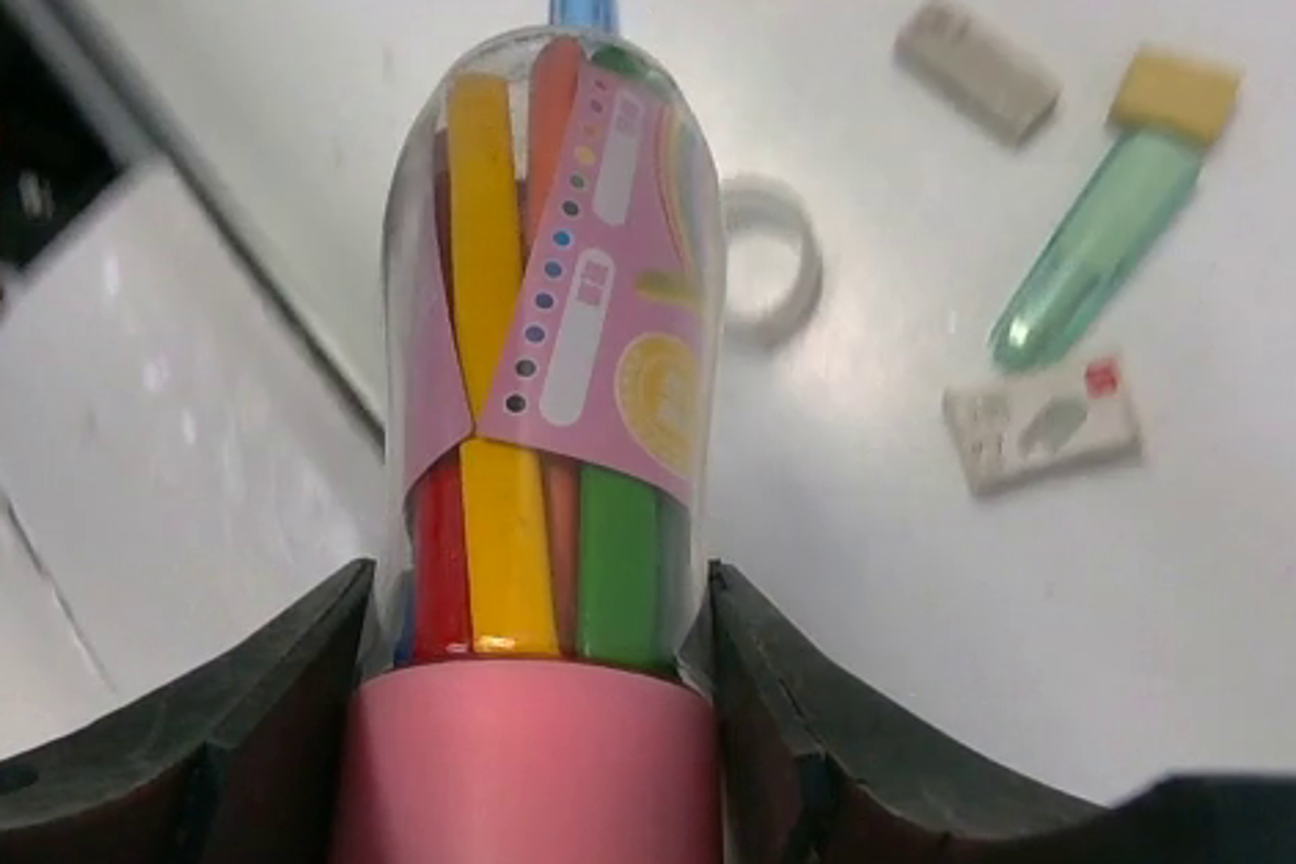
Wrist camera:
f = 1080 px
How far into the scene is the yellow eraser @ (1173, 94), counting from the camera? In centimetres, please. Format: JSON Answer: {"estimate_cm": 33.5}
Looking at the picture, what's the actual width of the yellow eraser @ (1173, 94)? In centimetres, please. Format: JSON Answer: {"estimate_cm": 3.2}
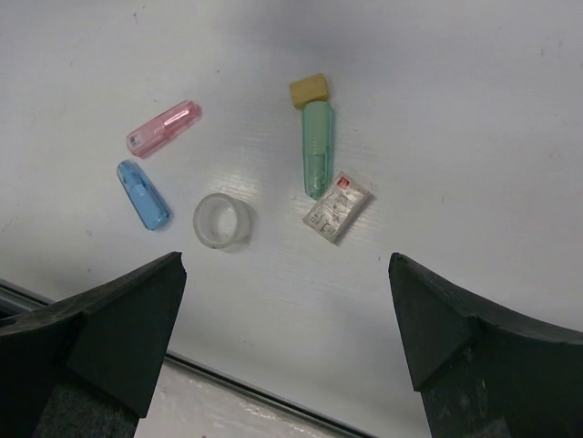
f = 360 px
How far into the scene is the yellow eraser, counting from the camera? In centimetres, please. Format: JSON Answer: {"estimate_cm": 31.8}
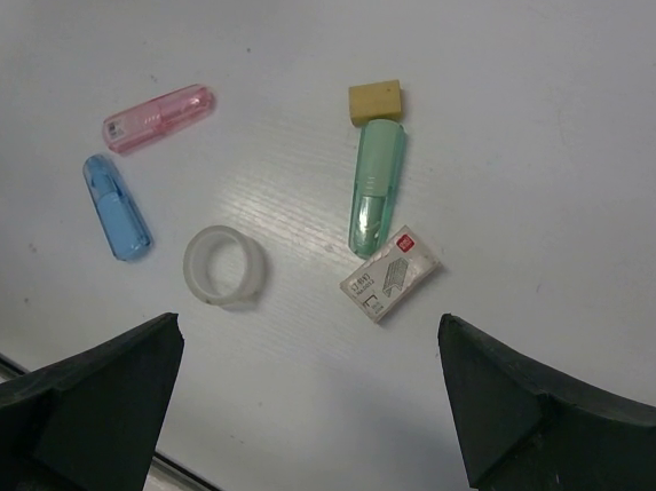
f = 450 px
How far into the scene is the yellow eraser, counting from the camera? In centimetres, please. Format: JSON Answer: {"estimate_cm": 27.9}
